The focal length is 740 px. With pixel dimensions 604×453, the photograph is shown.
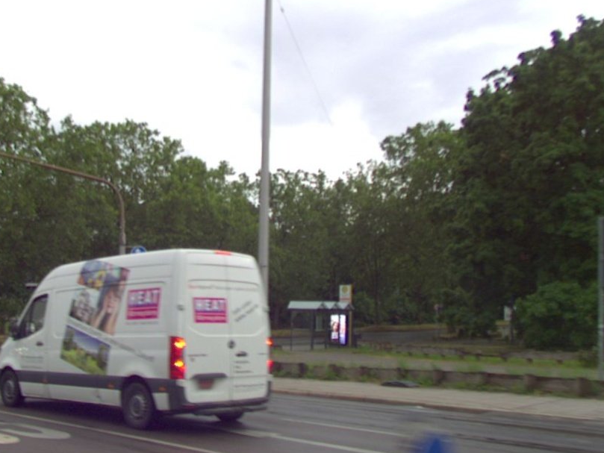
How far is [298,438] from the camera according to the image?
1042cm

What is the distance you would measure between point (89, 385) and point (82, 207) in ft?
102

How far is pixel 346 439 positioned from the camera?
410 inches

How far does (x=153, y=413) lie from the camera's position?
10.0 metres

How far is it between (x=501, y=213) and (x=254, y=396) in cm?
2878

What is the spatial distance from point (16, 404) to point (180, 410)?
15.0 feet

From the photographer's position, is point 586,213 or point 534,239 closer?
point 586,213

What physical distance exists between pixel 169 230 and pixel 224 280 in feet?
121

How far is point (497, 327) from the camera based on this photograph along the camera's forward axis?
38805mm

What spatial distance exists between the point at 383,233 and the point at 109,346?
5856cm

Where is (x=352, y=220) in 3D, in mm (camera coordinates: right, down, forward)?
(4844, -484, 79876)

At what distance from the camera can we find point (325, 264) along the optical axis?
68.7 m

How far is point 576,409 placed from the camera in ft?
45.4

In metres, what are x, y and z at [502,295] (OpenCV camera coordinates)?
(9.33, 3.34, 38.13)

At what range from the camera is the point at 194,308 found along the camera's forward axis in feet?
33.2

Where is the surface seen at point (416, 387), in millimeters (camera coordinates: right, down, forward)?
(2447, 3444, 16876)

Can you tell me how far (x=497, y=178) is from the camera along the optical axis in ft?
135

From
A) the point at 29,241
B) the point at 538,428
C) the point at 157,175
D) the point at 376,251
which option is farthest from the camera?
the point at 376,251

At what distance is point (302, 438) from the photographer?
409 inches

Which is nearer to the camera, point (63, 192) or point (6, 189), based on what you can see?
point (6, 189)

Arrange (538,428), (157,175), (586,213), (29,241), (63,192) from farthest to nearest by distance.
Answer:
(157,175)
(29,241)
(63,192)
(586,213)
(538,428)

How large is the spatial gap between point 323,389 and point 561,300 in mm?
19121

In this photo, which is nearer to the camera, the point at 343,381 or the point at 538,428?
the point at 538,428
